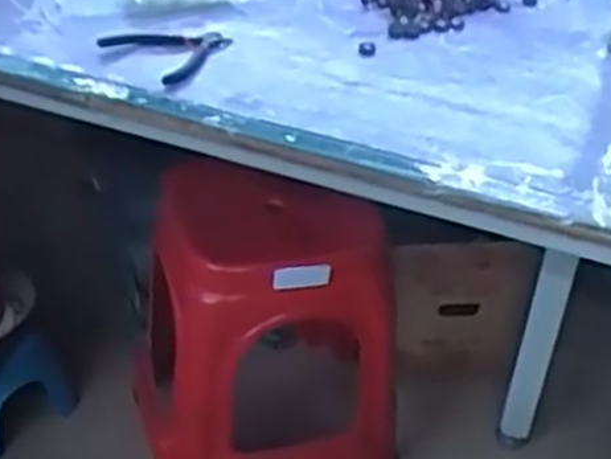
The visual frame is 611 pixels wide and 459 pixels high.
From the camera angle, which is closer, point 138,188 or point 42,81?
point 42,81

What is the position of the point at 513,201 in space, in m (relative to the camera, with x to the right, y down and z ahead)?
(0.211, -0.028, 0.922)

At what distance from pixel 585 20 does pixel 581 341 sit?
2.505ft

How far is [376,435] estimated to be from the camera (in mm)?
1457

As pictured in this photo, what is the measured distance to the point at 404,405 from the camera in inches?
64.53

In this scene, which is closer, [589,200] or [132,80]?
[589,200]

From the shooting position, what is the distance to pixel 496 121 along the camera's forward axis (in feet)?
3.414

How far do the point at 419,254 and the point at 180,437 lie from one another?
0.491m

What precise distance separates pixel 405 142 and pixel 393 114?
47 millimetres

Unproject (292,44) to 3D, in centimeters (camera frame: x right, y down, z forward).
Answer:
(-1.5, -22.9, 116.0)

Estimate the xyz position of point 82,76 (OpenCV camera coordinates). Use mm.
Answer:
(-248, -170, 1053)

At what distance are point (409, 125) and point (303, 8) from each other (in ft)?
1.029

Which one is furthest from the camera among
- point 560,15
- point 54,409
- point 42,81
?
point 54,409

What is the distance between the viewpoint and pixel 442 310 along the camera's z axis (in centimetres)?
161.0

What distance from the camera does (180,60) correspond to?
3.508ft

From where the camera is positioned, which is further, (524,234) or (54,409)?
(54,409)

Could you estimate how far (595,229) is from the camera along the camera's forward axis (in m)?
0.862

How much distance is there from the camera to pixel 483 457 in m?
1.604

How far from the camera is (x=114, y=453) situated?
1.486 metres

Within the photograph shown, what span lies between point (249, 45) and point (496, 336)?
760mm

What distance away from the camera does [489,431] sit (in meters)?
1.625

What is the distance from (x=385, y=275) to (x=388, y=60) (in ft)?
1.144

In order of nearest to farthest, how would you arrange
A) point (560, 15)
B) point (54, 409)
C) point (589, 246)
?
point (589, 246), point (560, 15), point (54, 409)
